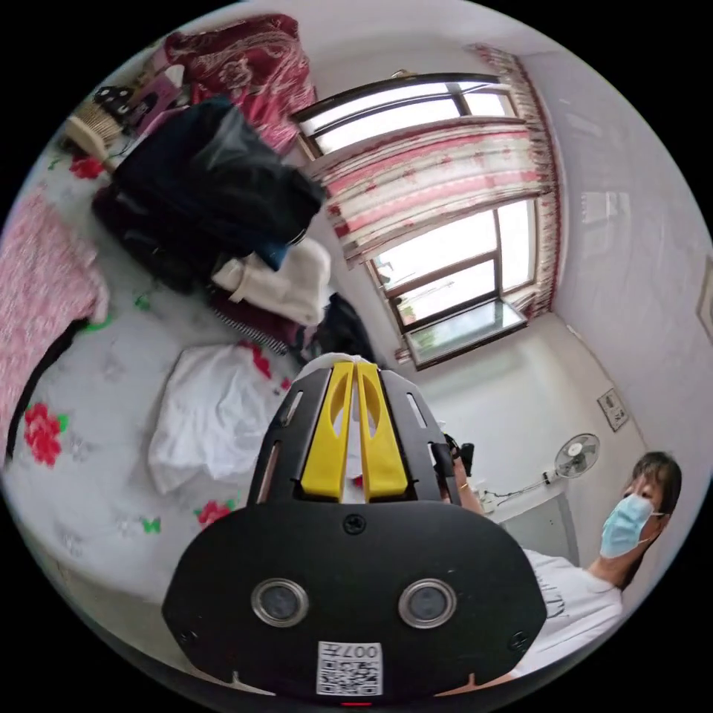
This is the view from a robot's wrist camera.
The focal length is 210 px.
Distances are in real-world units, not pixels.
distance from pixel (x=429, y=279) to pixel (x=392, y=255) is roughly 1.5 ft
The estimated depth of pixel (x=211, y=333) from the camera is 1.4 ft.
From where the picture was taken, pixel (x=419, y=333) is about 7.9 ft away.
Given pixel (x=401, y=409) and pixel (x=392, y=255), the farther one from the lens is pixel (x=392, y=255).
